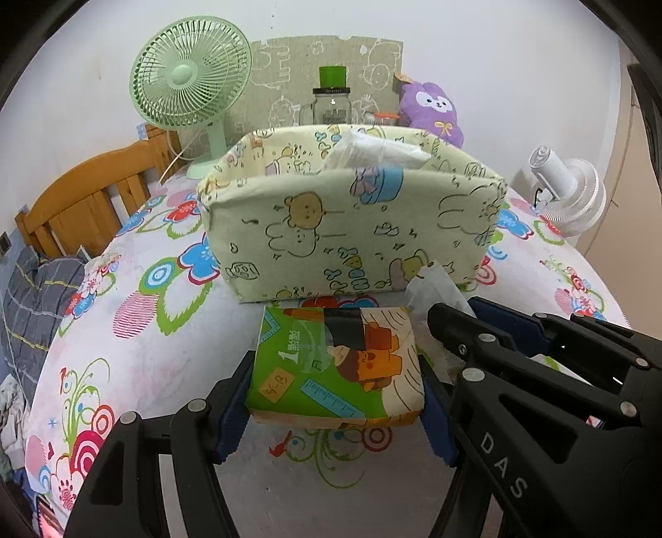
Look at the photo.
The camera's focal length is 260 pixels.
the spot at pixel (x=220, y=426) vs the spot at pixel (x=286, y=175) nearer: the spot at pixel (x=220, y=426)
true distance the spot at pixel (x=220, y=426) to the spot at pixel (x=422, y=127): 57cm
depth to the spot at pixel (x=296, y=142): 23cm
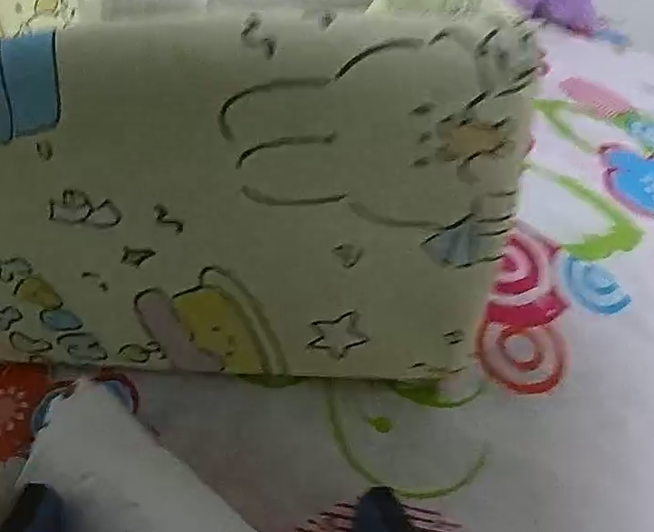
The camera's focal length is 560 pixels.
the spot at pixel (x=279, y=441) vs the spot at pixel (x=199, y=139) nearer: the spot at pixel (x=199, y=139)
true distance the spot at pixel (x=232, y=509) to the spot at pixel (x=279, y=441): 3cm
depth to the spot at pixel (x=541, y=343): 16cm
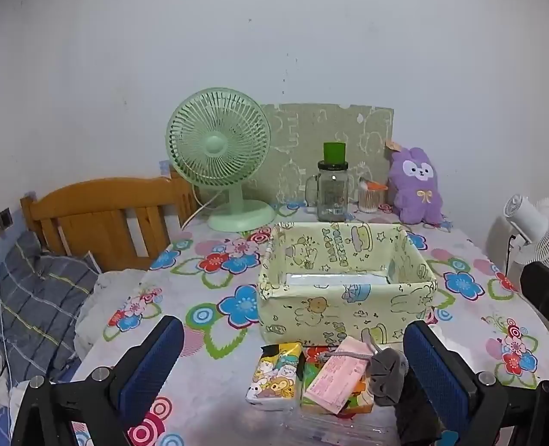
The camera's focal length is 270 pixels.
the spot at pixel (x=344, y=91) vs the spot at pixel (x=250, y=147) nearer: the spot at pixel (x=250, y=147)
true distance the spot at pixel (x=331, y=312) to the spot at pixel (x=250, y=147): 36cm
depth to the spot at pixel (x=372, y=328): 27cm
